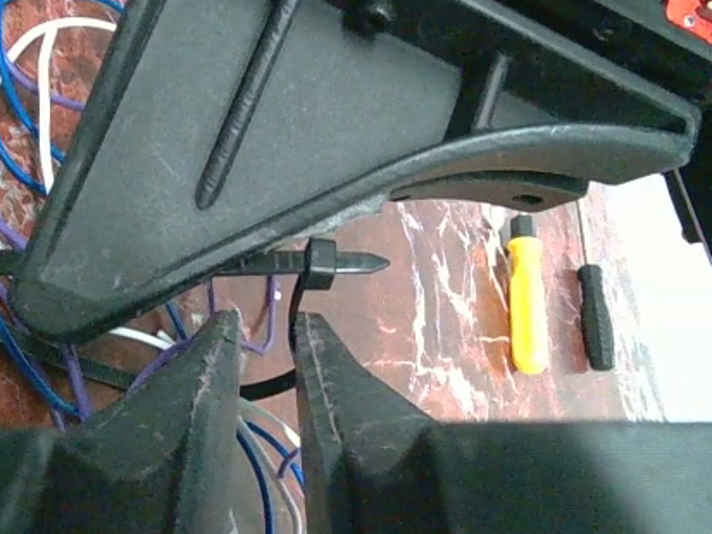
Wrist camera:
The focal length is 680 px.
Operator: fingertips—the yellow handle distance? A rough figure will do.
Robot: About 10 in.
